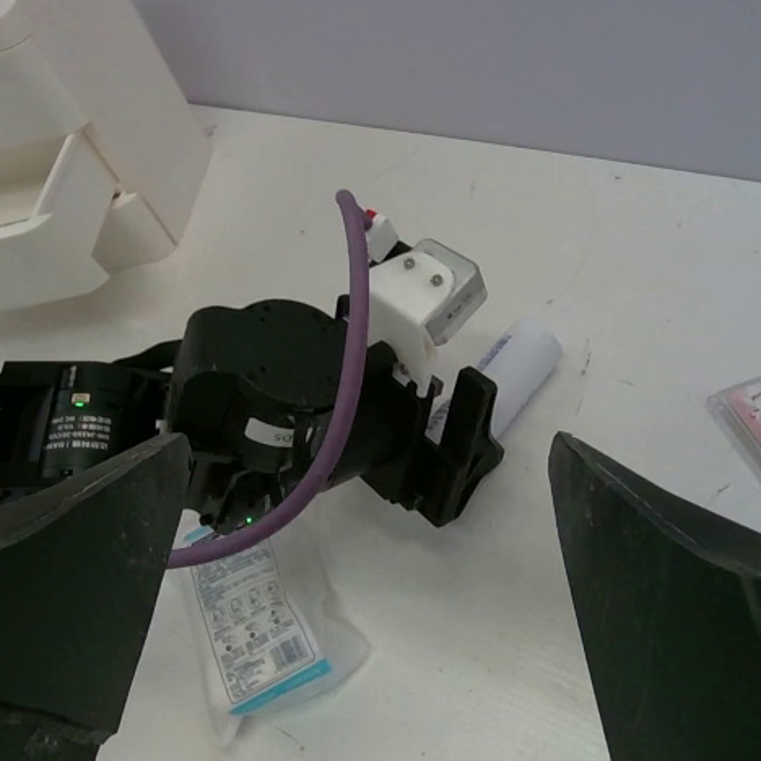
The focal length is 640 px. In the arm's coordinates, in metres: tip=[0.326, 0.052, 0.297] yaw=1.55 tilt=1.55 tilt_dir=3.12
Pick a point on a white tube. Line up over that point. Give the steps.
White tube: pixel (522, 355)
Going straight down, the gripper lands at: (491, 699)
Offset right in the image ≈ 0.045 m
Offset up in the image ≈ 0.213 m
Image right, in the arm's axes = (cos(yaw), sin(yaw)) = (cos(1.55), sin(1.55)) = (0.021, 1.000)
Image up, in the arm's axes = (-sin(yaw), cos(yaw)) = (-1.000, 0.021)
Move = offset right * image right + offset up * image up = 0.045 * (0.021, 1.000) + 0.213 * (-1.000, 0.021) = (-0.212, 0.049) m
Goal = tip + move = (0.326, 0.052) + (-0.212, 0.049) = (0.114, 0.101) m
Length of the move = sqrt((-0.212)^2 + 0.049^2) = 0.218 m
Lined up already (within 0.02 m)? 0.218 >= 0.02, so no
